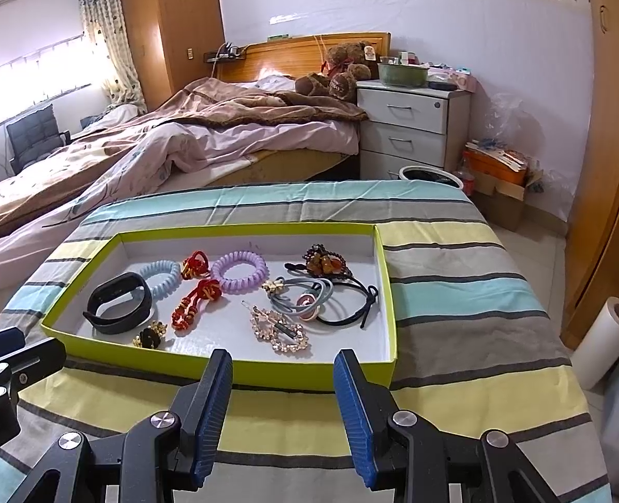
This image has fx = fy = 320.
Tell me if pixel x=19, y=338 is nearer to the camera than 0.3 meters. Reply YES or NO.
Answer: YES
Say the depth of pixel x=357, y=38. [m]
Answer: It's about 1.437 meters away.
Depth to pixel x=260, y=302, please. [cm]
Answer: 25.4 centimeters.
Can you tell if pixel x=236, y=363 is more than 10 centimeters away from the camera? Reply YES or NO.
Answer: YES
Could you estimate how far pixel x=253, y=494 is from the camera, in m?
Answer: Roughly 0.131 meters.
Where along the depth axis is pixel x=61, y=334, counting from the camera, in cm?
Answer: Depth: 18.5 centimeters.
